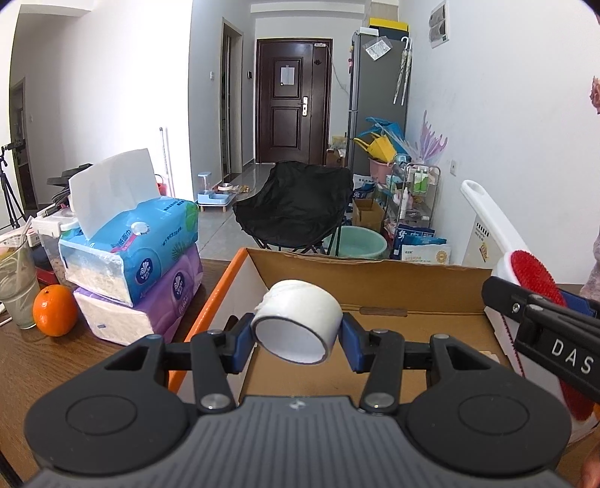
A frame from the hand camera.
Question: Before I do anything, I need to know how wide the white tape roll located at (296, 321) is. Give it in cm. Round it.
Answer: 4 centimeters

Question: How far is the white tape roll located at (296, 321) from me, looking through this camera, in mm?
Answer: 118 millimeters

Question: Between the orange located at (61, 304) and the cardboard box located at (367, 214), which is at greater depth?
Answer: the cardboard box

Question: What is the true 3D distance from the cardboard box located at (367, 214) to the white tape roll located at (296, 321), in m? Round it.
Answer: 1.88 meters

